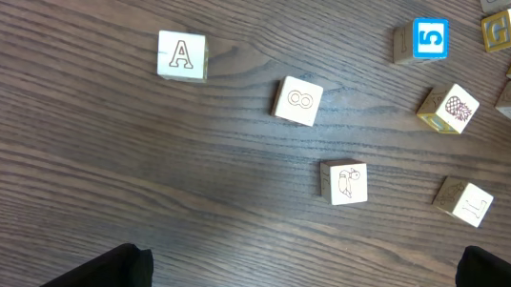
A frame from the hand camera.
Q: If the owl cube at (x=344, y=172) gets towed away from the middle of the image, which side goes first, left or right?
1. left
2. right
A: 2
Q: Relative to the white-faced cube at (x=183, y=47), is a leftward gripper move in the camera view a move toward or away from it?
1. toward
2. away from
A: 1
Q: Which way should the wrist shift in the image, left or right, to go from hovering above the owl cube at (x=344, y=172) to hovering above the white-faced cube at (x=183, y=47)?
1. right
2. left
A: 2
